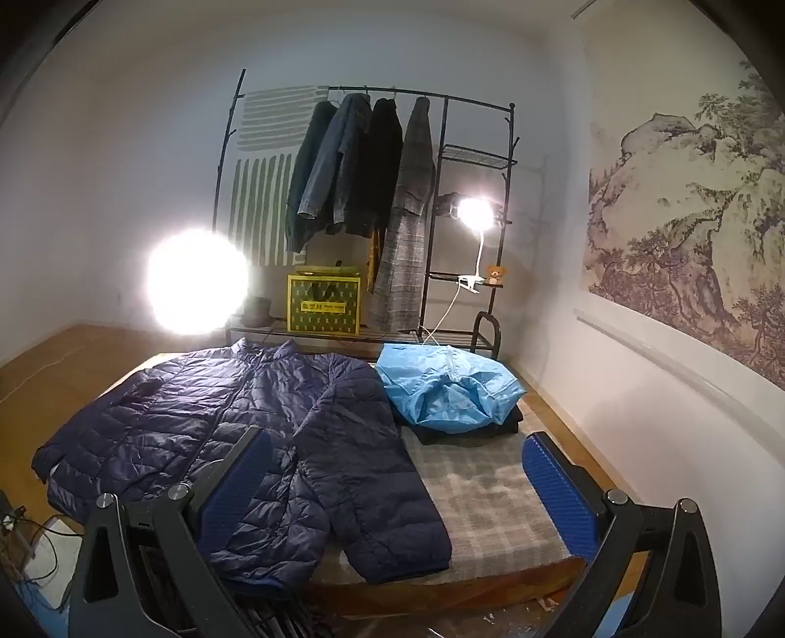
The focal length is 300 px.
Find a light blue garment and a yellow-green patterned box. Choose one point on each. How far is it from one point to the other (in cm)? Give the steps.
Light blue garment: at (445, 388), depth ≈ 63.3 cm
Yellow-green patterned box: at (323, 304), depth ≈ 131.7 cm
Offset across the image ≈ 50.4 cm
Depth offset = 131.7 - 63.3 = 68.4 cm
Total distance = sqrt(offset across the image^2 + depth offset^2) = sqrt(50.4^2 + 68.4^2) = 85.0 cm
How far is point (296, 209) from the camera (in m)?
1.030
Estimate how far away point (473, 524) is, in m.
0.383
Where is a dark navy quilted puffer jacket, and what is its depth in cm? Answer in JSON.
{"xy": [342, 472], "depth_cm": 44.1}
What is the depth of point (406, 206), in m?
1.054
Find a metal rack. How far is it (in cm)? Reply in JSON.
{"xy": [486, 160], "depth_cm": 123.0}
